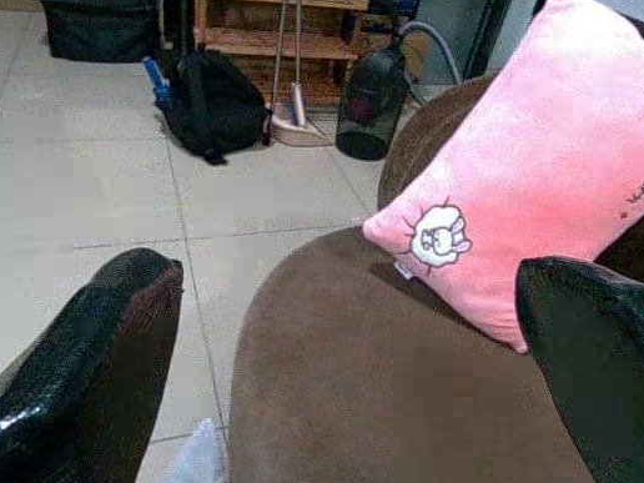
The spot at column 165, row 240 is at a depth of 123.8 cm.
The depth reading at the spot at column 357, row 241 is 75.8 cm.
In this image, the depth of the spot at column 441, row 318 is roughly 62.8 cm.
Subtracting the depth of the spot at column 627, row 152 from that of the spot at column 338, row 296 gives 12.0 cm.
